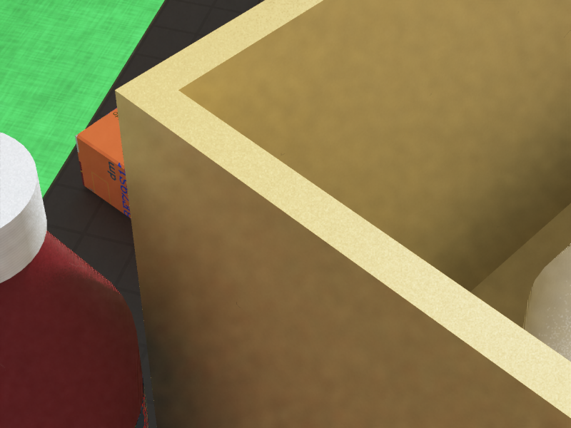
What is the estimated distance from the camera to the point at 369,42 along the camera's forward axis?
10.37 inches

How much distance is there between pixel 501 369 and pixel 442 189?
0.539ft

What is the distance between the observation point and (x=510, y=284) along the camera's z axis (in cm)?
40.6

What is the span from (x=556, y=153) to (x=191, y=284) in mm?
191

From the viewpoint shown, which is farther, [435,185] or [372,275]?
[435,185]

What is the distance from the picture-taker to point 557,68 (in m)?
0.354

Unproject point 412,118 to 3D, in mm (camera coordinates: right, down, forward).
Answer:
(33, -25, 299)

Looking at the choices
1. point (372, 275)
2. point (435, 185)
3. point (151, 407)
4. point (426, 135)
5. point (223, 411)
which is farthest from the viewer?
point (151, 407)

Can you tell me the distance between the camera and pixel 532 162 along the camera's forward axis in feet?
1.249

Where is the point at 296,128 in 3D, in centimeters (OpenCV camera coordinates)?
(0.2, -1.9, 26.0)

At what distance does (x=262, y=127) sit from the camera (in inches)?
9.81

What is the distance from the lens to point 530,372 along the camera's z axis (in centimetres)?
17.7

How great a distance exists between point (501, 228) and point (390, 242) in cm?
20.6

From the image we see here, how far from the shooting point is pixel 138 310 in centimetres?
40.0

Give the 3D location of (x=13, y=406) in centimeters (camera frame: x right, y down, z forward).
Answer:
(-5.2, 3.7, 22.1)

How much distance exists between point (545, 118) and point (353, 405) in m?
0.178

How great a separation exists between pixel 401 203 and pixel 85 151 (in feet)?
0.482

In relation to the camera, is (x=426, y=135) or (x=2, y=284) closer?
(x=2, y=284)

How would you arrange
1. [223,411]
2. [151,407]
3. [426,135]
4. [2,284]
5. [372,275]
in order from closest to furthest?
[372,275]
[2,284]
[223,411]
[426,135]
[151,407]

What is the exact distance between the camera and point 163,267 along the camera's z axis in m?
0.248

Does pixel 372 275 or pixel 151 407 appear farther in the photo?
pixel 151 407

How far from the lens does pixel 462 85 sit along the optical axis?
12.25 inches

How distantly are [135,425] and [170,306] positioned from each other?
2.7cm
